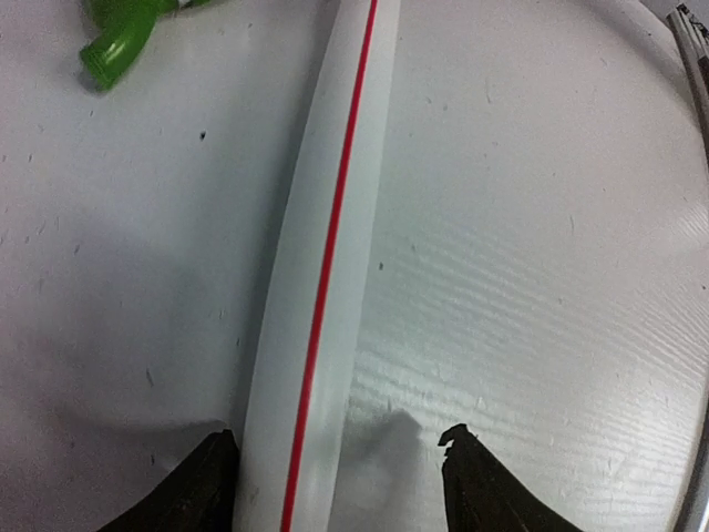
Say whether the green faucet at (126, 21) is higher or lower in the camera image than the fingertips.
higher
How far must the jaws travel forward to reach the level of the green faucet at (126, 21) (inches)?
3.0
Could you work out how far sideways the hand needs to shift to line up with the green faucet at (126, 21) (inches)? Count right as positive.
-3.4
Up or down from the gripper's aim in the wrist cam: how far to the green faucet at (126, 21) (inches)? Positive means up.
+4.9
